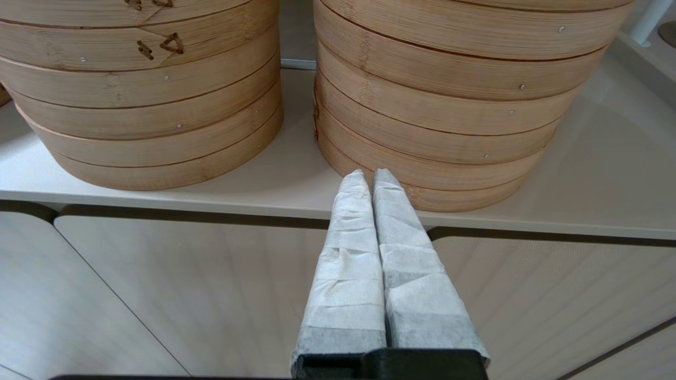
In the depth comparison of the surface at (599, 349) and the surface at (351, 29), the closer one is the surface at (351, 29).
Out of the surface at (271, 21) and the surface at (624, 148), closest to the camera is the surface at (271, 21).
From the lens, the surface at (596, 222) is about 30.1 cm away.
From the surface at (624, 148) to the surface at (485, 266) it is 20.5 cm.
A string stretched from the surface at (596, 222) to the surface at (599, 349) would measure 35.6 cm.
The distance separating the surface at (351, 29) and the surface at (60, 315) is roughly 57.5 cm.
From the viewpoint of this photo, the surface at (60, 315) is 49.5 cm away.
